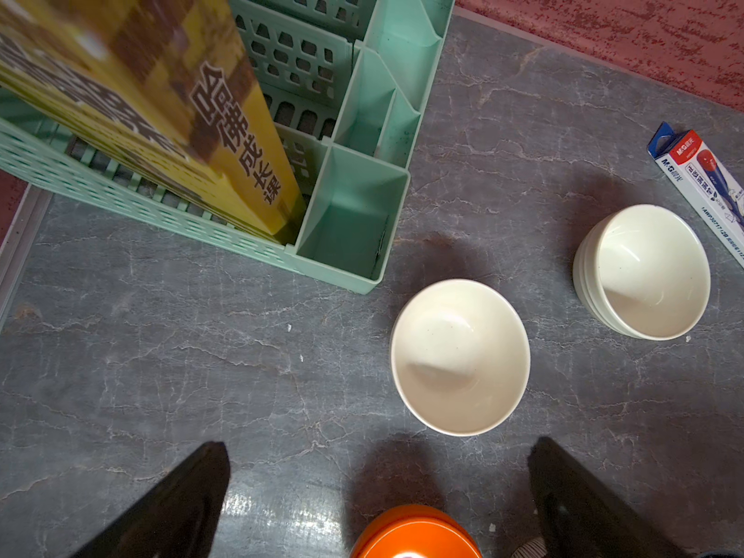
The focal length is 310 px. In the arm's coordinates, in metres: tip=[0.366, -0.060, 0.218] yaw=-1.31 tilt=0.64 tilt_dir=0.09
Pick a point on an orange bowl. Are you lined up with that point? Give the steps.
Orange bowl: at (413, 531)
Going straight down, the gripper lands at: (350, 370)
Error right in the picture ≈ 0.048 m
Error up in the picture ≈ -0.110 m
Picture right, in the arm's axes = (cos(yaw), sin(yaw)) = (cos(-1.31), sin(-1.31)) = (0.258, -0.966)
Picture up, in the arm's axes = (-sin(yaw), cos(yaw)) = (0.966, 0.258)
Move = error right * picture right + error up * picture up = 0.048 * (0.258, -0.966) + (-0.110) * (0.966, 0.258) = (-0.094, -0.075) m
Goal = tip + move = (0.366, -0.060) + (-0.094, -0.075) = (0.272, -0.135) m
Length of the move = sqrt((-0.094)^2 + (-0.075)^2) = 0.120 m
Lined up (within 0.02 m)? 0.120 >= 0.02, so no
